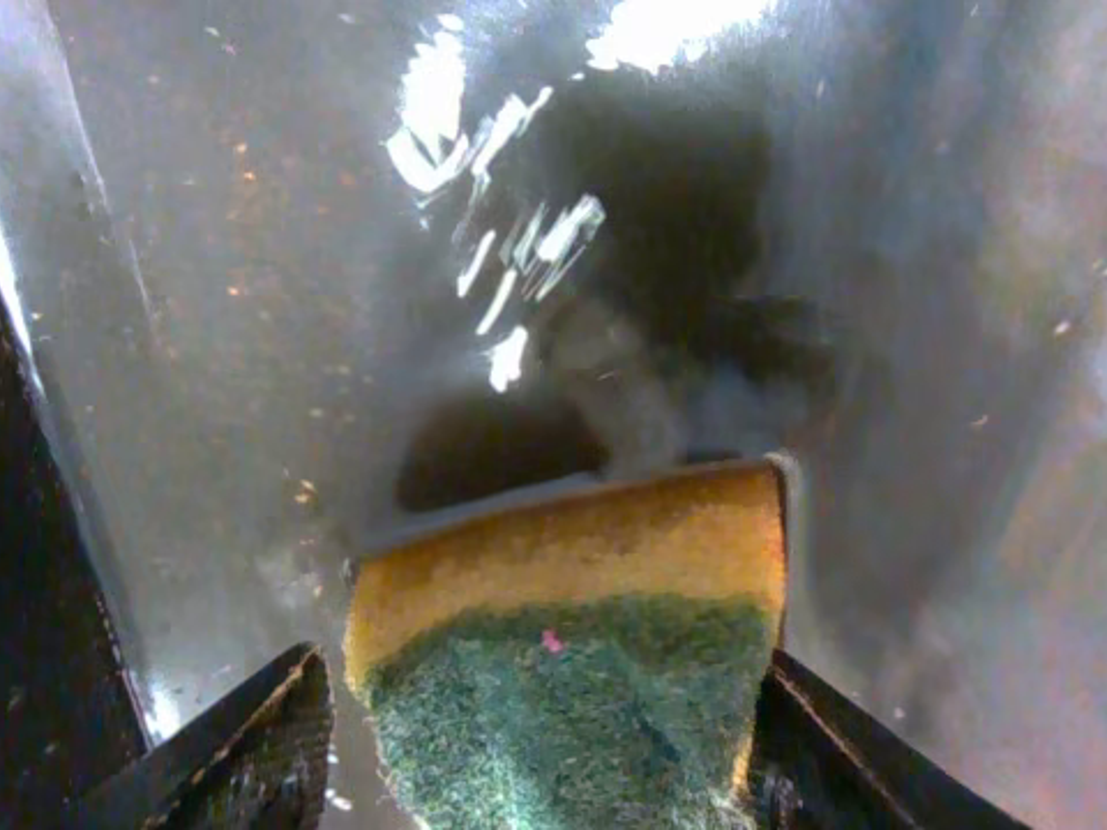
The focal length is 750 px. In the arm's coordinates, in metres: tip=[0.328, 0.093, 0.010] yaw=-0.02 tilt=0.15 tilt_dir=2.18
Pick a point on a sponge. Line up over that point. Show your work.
Sponge: pixel (563, 630)
Going straight down, the gripper lands at: (531, 686)
Offset right in the picture ≈ 0.005 m
Offset up in the picture ≈ 0.015 m
Picture right, in the arm's axes = (cos(yaw), sin(yaw)) = (cos(-0.02), sin(-0.02)) = (1.000, -0.020)
Picture up, in the arm's axes = (-sin(yaw), cos(yaw)) = (0.020, 1.000)
Move = offset right * picture right + offset up * picture up = 0.005 * (1.000, -0.020) + 0.015 * (0.020, 1.000) = (0.005, 0.015) m
Target = tip + move = (0.328, 0.093) + (0.005, 0.015) = (0.333, 0.108) m
Length of the move = sqrt(0.005^2 + 0.015^2) = 0.016 m
Already lined up (within 0.02 m)? 0.016 < 0.02, so yes
